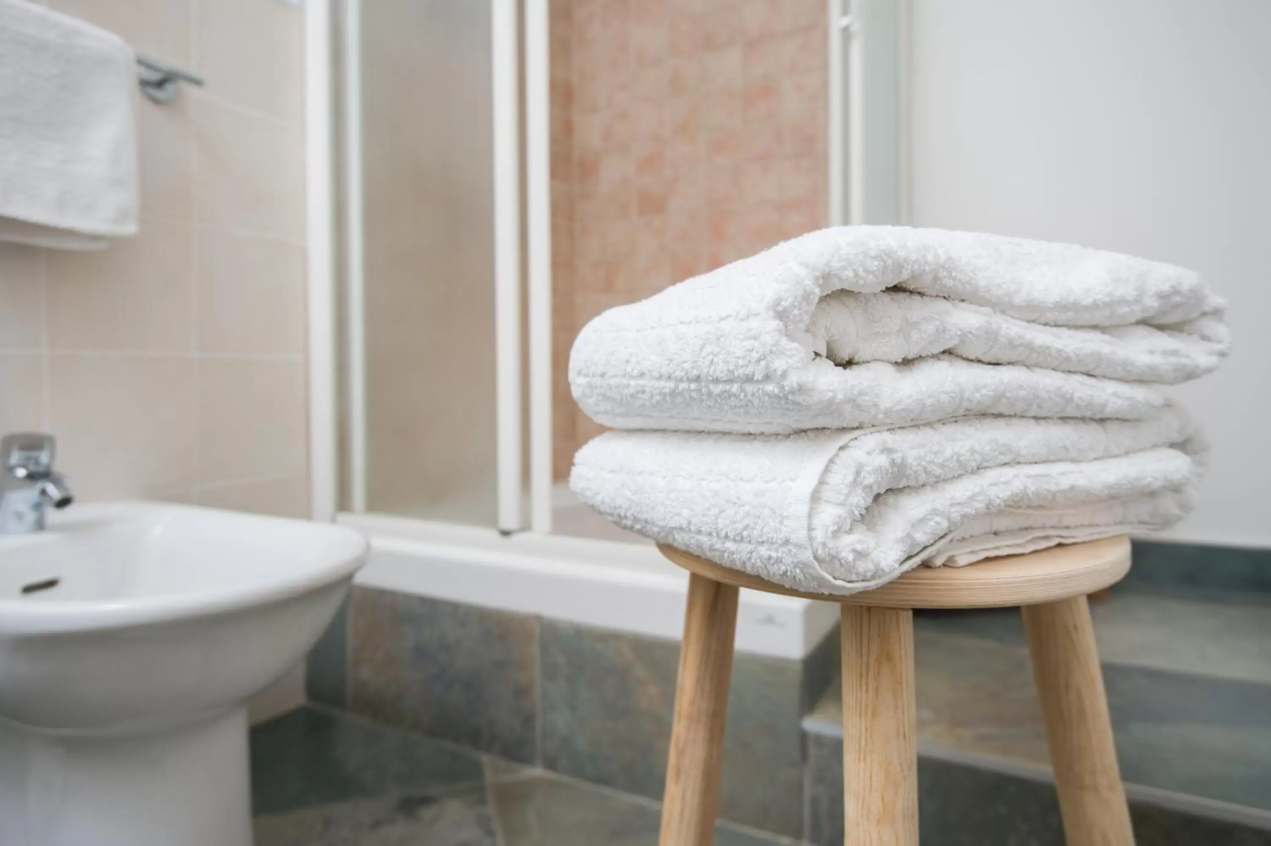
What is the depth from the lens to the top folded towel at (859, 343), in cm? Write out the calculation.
Edges: (572, 343), (1224, 309)
Physical span parallel to the image plane ≈ 35.3 cm
Span in pixels = √((1224 - 572)² + (343 - 309)²) = 653 px
Focal length ≈ 710 px
Distance = focal length × physical span / span in pixels = 710 × 35.3 / 653 = 38.4 cm
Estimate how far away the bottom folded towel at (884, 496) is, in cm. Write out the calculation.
Edges: (568, 485), (1204, 453)
Physical span parallel to the image plane ≈ 34.3 cm
Span in pixels = √((1204 - 568)² + (485 - 453)²) = 637 px
Distance = focal length × physical span / span in pixels = 710 × 34.3 / 637 = 38.2 cm
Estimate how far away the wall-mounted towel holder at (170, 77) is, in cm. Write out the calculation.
Edges: (135, 60), (204, 85)
Physical span parallel to the image plane ≈ 10.7 cm
Span in pixels = √((204 - 135)² + (85 - 60)²) = 73 px
Distance = focal length × physical span / span in pixels = 710 × 10.7 / 73 = 104.1 cm
